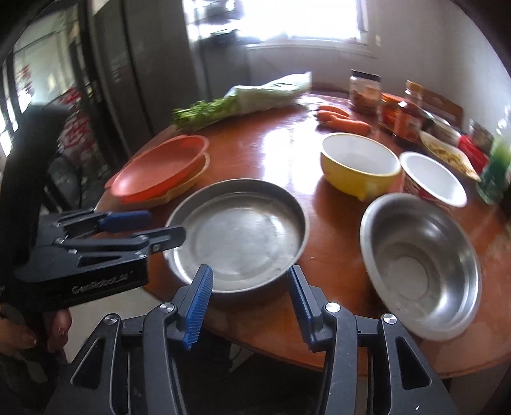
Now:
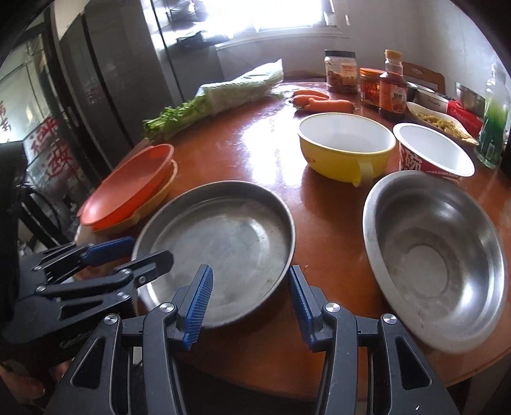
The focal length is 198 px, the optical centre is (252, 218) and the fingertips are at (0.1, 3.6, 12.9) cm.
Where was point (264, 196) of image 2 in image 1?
[288, 199]
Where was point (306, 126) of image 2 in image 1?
[327, 144]
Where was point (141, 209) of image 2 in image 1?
[172, 191]
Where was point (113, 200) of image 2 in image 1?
[143, 179]
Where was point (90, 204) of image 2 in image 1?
[119, 178]
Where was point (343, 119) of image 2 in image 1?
[359, 141]
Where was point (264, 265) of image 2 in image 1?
[276, 256]
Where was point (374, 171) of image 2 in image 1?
[378, 190]
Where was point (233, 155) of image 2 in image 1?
[257, 156]
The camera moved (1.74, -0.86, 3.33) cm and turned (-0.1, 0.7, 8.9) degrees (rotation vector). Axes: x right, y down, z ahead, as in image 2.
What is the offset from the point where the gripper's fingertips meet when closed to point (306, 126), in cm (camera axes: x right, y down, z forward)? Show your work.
Match in image 1: (327, 144)
Lens distortion: too large to triangulate
Estimated depth ≈ 21.1 cm
Right of the camera ≈ 6.5 cm
Down from the camera ≈ -10.9 cm
From the fingertips = (right, down, depth) − fingertips = (6.5, -10.9, 21.1) − (0.1, 3.6, 12.9) = (6.4, -14.5, 8.2) cm
Between the fingers? no
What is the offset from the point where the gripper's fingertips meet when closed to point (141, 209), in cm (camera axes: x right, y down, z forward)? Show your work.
Match in image 1: (172, 191)
Lens distortion: too large to triangulate
Estimated depth ≈ 18.6 cm
Right of the camera ≈ -11.8 cm
Down from the camera ≈ -1.0 cm
From the fingertips = (right, down, depth) − fingertips = (-11.8, -1.0, 18.6) − (0.1, 3.6, 12.9) = (-11.9, -4.6, 5.7) cm
Between the fingers? no
